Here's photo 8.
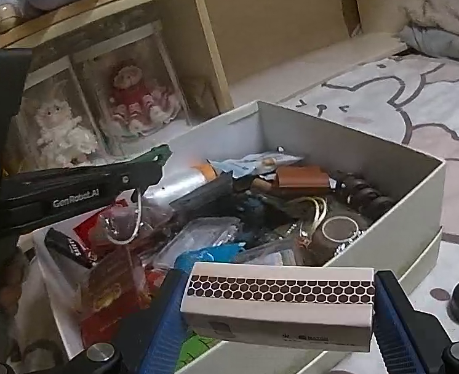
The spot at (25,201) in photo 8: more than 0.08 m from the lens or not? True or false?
true

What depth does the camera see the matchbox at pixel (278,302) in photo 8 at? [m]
0.099

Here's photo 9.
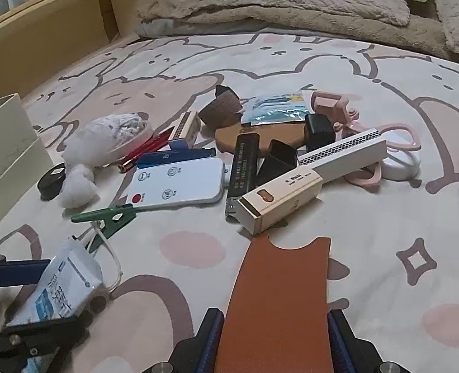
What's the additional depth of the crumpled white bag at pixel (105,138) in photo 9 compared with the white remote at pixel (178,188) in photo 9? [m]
0.055

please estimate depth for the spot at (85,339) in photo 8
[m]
0.247

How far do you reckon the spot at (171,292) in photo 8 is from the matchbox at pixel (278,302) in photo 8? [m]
0.031

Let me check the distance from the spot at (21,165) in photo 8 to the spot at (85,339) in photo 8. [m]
0.470

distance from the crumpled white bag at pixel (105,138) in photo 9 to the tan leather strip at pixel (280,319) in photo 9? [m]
0.252

